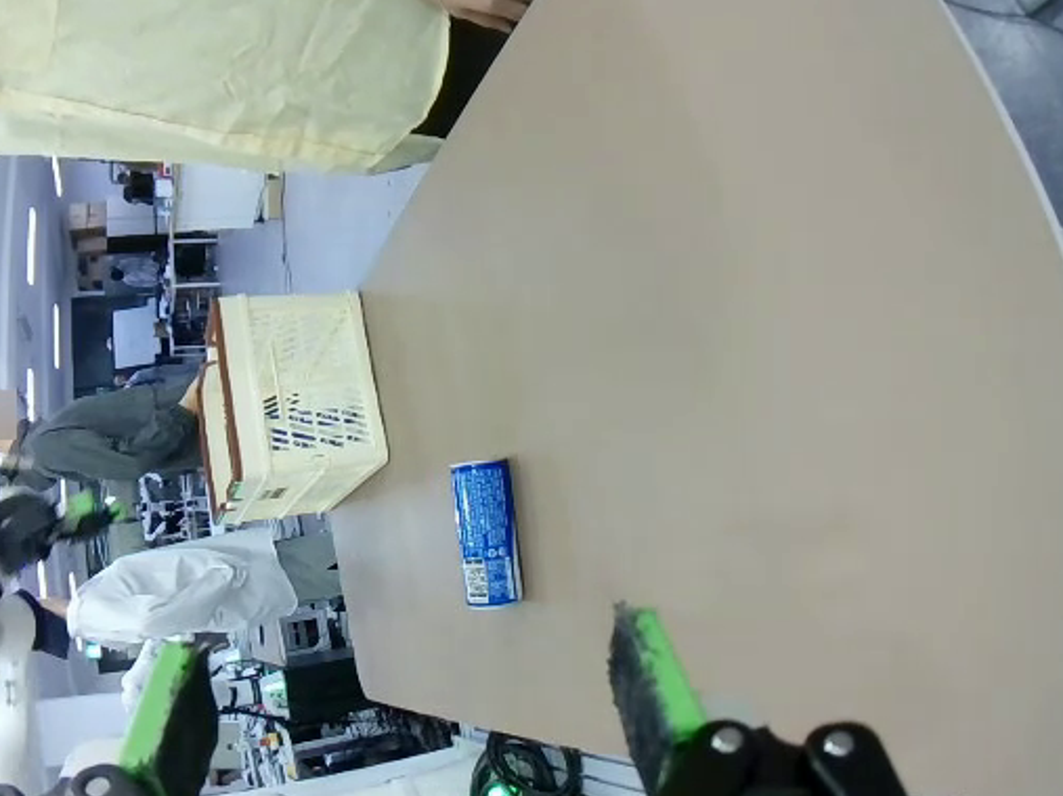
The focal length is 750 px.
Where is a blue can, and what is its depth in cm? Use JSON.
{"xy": [485, 491], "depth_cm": 65.8}
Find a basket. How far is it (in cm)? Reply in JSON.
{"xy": [292, 428], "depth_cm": 95.1}
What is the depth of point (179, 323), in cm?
482.8
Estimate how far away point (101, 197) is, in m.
4.700
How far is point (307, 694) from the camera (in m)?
2.948
